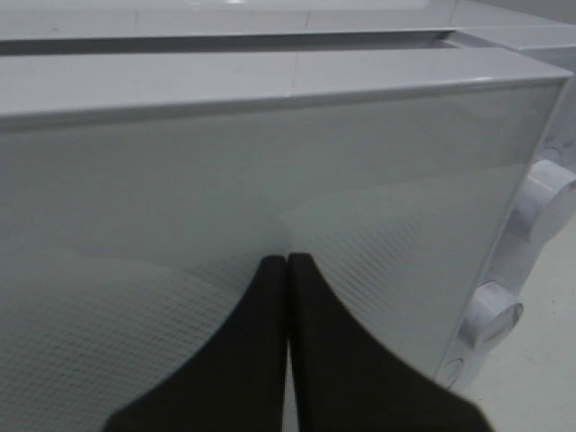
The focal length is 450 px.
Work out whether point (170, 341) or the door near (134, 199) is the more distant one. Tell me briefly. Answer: I'd go with point (170, 341).
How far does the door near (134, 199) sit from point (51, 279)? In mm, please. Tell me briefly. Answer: Roughly 25 millimetres in a straight line.
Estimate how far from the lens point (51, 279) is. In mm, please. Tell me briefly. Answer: Maybe 98 millimetres.
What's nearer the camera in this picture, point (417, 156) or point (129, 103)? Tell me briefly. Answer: I'd say point (129, 103).
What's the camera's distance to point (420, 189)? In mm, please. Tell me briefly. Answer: About 139 millimetres.
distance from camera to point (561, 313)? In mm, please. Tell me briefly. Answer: Maybe 435 millimetres.
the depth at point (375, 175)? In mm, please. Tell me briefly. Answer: I'd say 126 millimetres.
